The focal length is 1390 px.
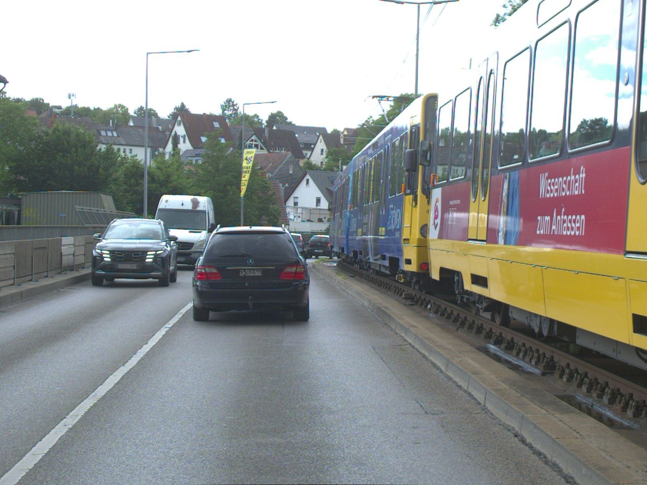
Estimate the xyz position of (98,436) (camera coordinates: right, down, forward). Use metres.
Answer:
(-1.61, 1.38, 9.91)

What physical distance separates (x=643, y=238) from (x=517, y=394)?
2.87 m

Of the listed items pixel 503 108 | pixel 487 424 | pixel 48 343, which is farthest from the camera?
pixel 48 343

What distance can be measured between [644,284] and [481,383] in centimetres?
366

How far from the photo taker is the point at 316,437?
395 inches

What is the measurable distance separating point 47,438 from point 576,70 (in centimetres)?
507

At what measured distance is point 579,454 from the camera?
27.9 feet

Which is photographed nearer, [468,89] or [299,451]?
[299,451]

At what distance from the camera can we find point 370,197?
36.8m

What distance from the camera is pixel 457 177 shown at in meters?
18.9

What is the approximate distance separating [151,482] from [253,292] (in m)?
11.4

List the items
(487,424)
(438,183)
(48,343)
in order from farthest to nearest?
(438,183) → (48,343) → (487,424)

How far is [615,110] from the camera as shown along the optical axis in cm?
984

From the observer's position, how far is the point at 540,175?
1242 centimetres

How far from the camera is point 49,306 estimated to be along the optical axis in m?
24.9

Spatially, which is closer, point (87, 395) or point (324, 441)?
point (324, 441)

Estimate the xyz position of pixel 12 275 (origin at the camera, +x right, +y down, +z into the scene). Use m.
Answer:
(-5.97, 0.63, 26.47)

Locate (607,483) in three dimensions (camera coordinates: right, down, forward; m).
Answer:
(1.56, 1.32, 7.65)

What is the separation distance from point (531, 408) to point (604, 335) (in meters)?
0.86

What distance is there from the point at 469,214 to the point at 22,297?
10.7 m

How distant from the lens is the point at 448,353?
14839 millimetres

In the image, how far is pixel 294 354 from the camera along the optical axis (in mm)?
16393

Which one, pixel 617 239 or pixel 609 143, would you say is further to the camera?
pixel 609 143
